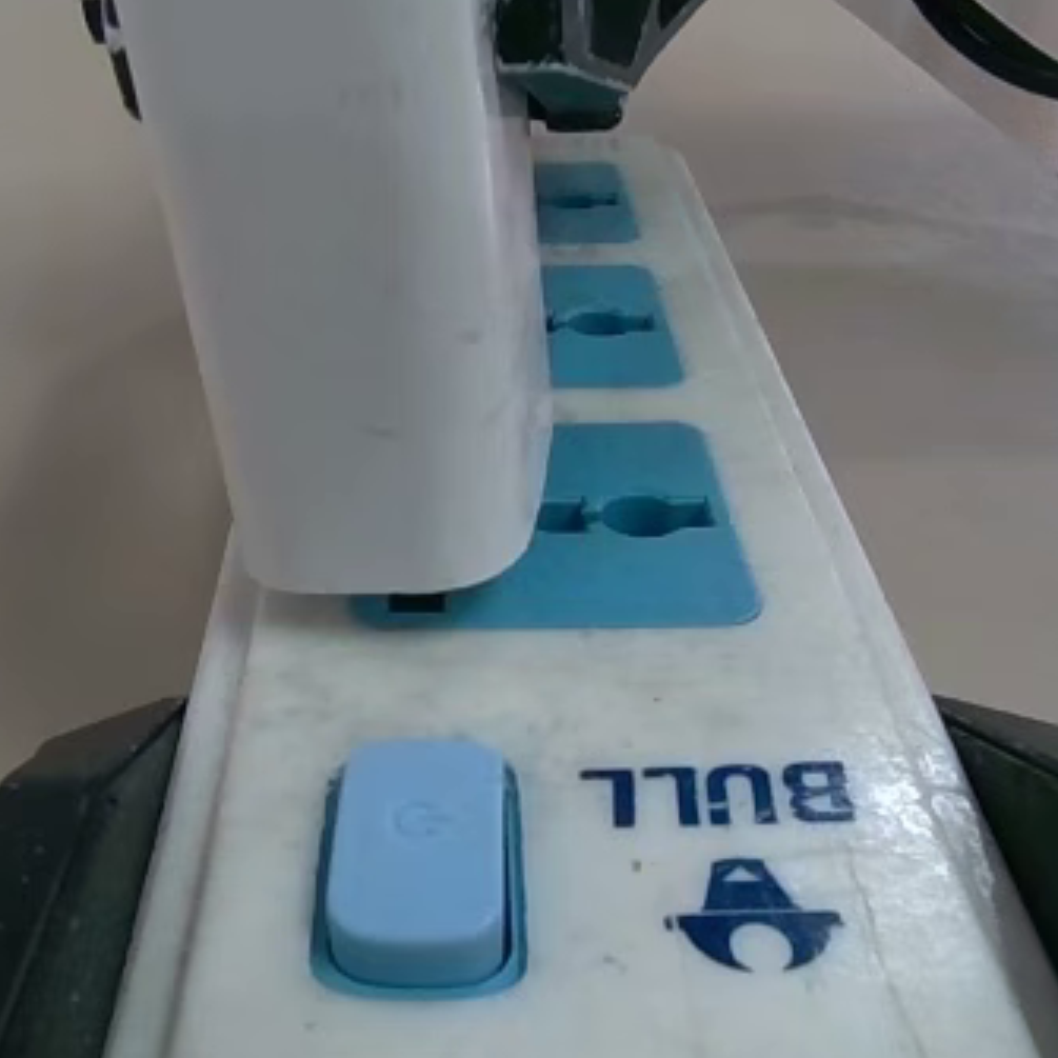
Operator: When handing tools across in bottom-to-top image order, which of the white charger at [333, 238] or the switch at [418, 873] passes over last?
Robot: the white charger
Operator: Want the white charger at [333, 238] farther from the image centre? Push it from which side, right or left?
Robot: right
